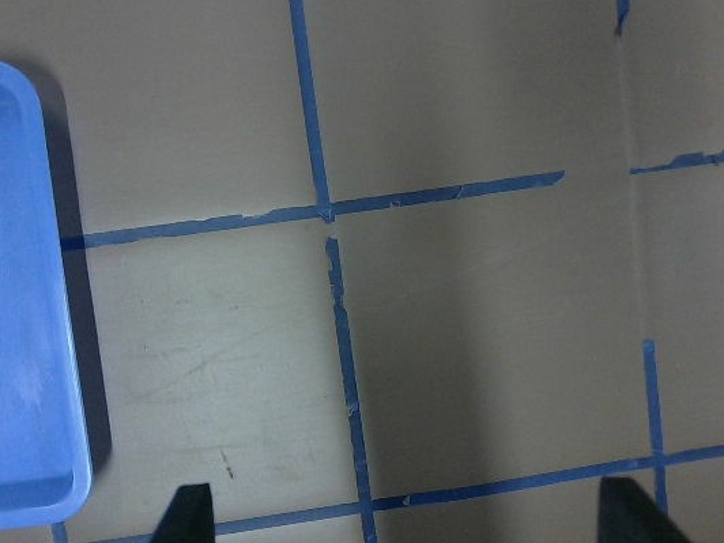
1. In this picture, how far from the camera is point (x=643, y=336)?
A) 1.947 m B) 3.816 m C) 0.993 m D) 0.507 m
D
2. distance camera point (x=313, y=256)
A) 1.751 m B) 0.482 m C) 0.741 m D) 1.139 m
B
3. What is the depth value of point (x=129, y=67)?
A) 0.276 m B) 1.265 m C) 0.459 m D) 0.762 m
C
4. Point (x=478, y=174) — depth?
A) 0.250 m B) 0.485 m C) 0.129 m
B
5. What's the depth of point (x=489, y=67) in this frame?
A) 1.030 m B) 0.477 m
B
6. Any idea how far point (x=129, y=67) is from point (x=643, y=336)?
A) 0.841 m B) 0.445 m
B
7. Quick sanity check: point (x=407, y=203) more than 0.8 m out from the camera?
A) No B) Yes
A
